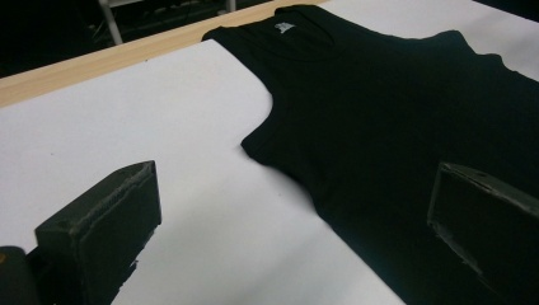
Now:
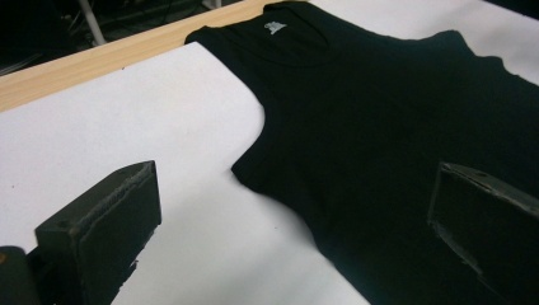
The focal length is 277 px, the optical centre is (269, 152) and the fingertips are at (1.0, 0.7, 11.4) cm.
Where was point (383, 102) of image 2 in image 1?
[383, 92]
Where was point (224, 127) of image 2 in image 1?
[235, 110]
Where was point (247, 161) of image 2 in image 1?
[256, 138]
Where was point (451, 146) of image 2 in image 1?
[449, 133]
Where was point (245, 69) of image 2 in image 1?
[256, 62]
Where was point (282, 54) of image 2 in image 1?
[291, 50]
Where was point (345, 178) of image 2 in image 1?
[345, 155]
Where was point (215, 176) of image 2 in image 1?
[225, 151]
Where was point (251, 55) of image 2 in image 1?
[261, 50]
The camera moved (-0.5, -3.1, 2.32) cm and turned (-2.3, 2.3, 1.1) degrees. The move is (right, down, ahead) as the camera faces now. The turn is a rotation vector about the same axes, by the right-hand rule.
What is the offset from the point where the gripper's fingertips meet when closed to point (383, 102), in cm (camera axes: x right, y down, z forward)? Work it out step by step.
In image 1: (383, 92)
Lens distortion: small
With the camera's turn undone = (383, 92) rotated by (2.3, -2.3, -1.1) degrees = (370, 79)
Parallax in y = 79 - 102 = -23 px
Pixels from centre = 79 - 152 = -73 px
Depth = (focal length · move down - pixels from centre · move ahead) / parallax = (277 · (-3.1) - (-73) · 2.32) / (-23) = (-858.7 - (-169.36)) / (-23) = -689.34 / (-23) = 30.0 cm
Right of the camera = (x - centre x) · depth / focal length = (383 - 269) · 30.0 / 277 = 12.3 cm
Down from the camera = (y - centre y) · depth / focal length = (102 - 152) · 30.0 / 277 = -5.4 cm
Offset = (right, down, depth) - fingertips = (12.3, -5.4, 30.0) - (1.0, 0.7, 11.4) = (11.3, -6.1, 18.6) cm
Would closing now pinch that exact spot? no
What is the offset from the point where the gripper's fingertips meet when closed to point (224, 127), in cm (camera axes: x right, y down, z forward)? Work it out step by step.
In image 1: (235, 110)
Lens distortion: small
With the camera's turn undone = (235, 110) rotated by (2.3, -2.3, -1.1) degrees = (222, 99)
Parallax in y = 99 - 127 = -28 px
Pixels from centre = 99 - 152 = -53 px
Depth = (focal length · move down - pixels from centre · move ahead) / parallax = (277 · (-3.1) - (-53) · 2.32) / (-28) = (-858.7 - (-122.96)) / (-28) = -735.74 / (-28) = 26.3 cm
Right of the camera = (x - centre x) · depth / focal length = (224 - 269) · 26.3 / 277 = -4.3 cm
Down from the camera = (y - centre y) · depth / focal length = (127 - 152) · 26.3 / 277 = -2.4 cm
Offset = (right, down, depth) - fingertips = (-4.3, -2.4, 26.3) - (1.0, 0.7, 11.4) = (-5.3, -3.1, 14.9) cm
Would closing now pinch that exact spot? no
